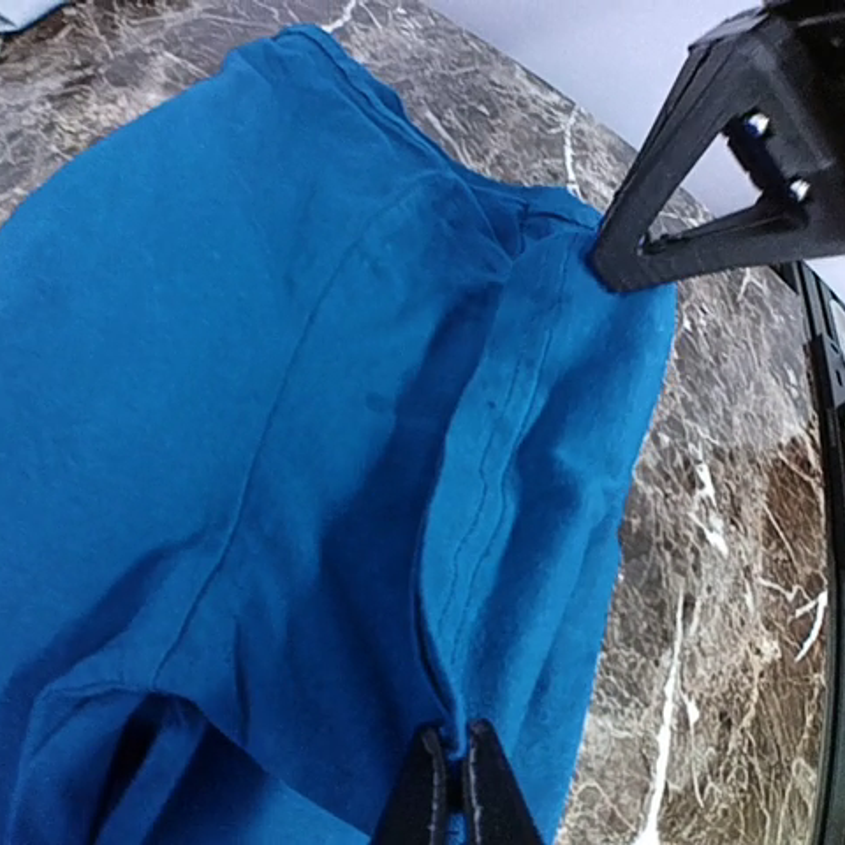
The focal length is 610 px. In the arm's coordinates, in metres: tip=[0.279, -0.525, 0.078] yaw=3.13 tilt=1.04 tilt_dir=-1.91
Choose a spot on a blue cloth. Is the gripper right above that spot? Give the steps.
Blue cloth: at (270, 421)
Where the gripper would land: (385, 745)
Offset right in the picture ≈ -0.030 m
Offset up in the picture ≈ 0.082 m
Picture right, in the arm's axes = (cos(yaw), sin(yaw)) = (cos(3.13), sin(3.13)) = (-1.000, 0.012)
Picture up, in the arm's axes = (-sin(yaw), cos(yaw)) = (-0.012, -1.000)
Move = offset right * picture right + offset up * picture up = -0.030 * (-1.000, 0.012) + 0.082 * (-0.012, -1.000) = (0.029, -0.082) m
Goal = tip + move = (0.279, -0.525) + (0.029, -0.082) = (0.308, -0.607) m
Distance to move = sqrt(0.029^2 + (-0.082)^2) = 0.087 m
Lined up (within 0.02 m)? 0.087 >= 0.02, so no
